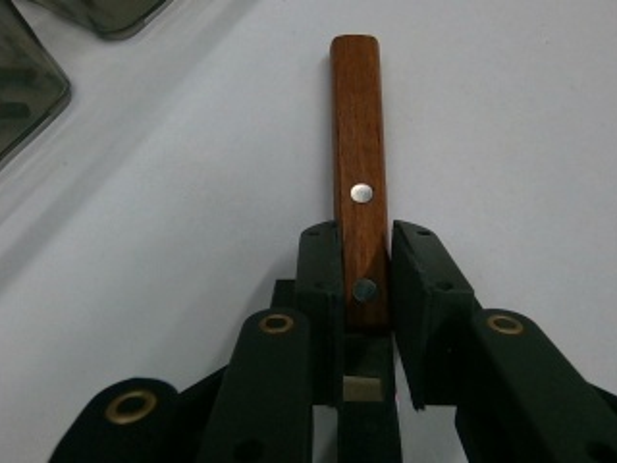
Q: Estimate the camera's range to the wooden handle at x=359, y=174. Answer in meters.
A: Maybe 0.098 m.
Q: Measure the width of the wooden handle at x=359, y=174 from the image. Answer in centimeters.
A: Something like 1.2 cm.
